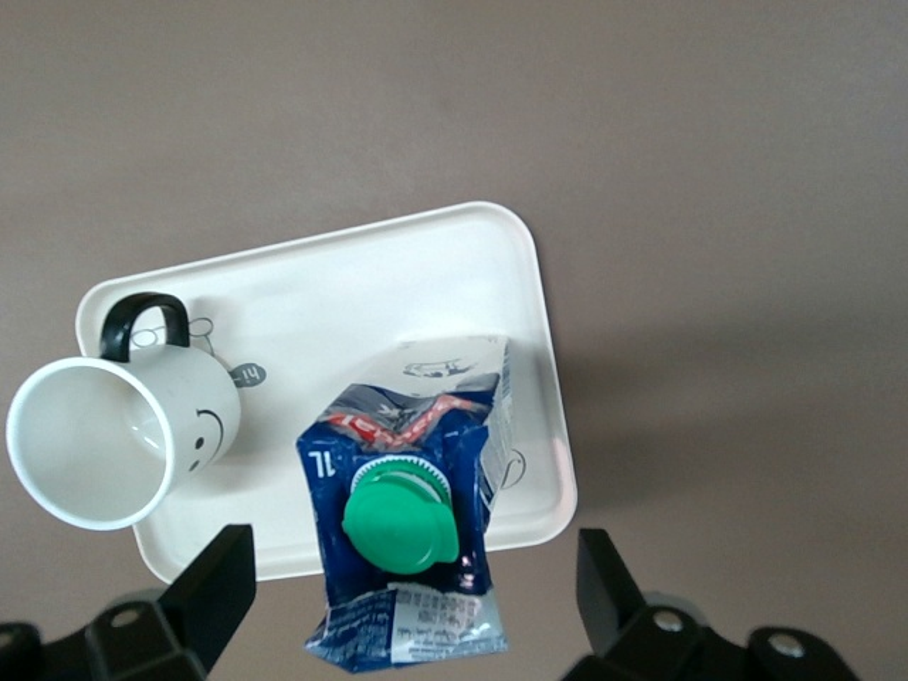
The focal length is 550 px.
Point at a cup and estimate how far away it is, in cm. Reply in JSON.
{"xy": [111, 429], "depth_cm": 33.6}
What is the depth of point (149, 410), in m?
0.353
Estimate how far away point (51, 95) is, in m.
0.357
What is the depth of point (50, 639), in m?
0.413
